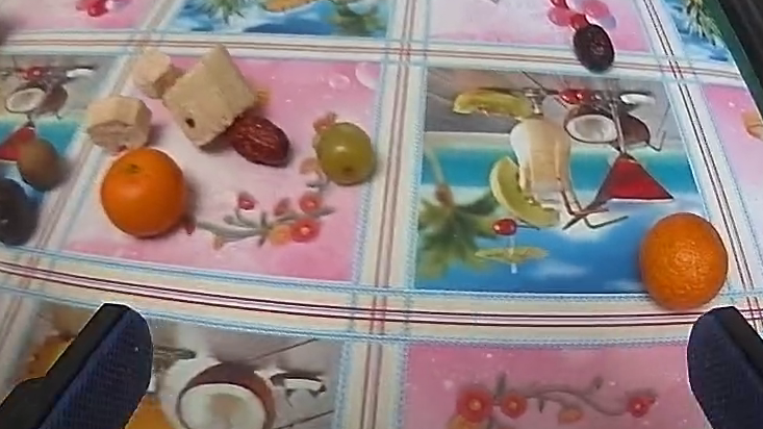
Panning which way, right or left, would carry the tan chunk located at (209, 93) out of view before it ever reaches the centre? Right
From the camera's view, the orange located at (683, 257) is not on which side of the tan chunk: left or right? Left
If I exchange the positions of the orange located at (683, 257) and the dark round fruit located at (6, 216), which way does the orange located at (683, 257) travel in this photo, left or right? Left
To centre the dark round fruit located at (6, 216) in the next shot, should the wrist yaw right or left? Left
Discarding the one that sits higher in the picture, which of the orange located at (683, 257) or the tan chunk is kept? The orange
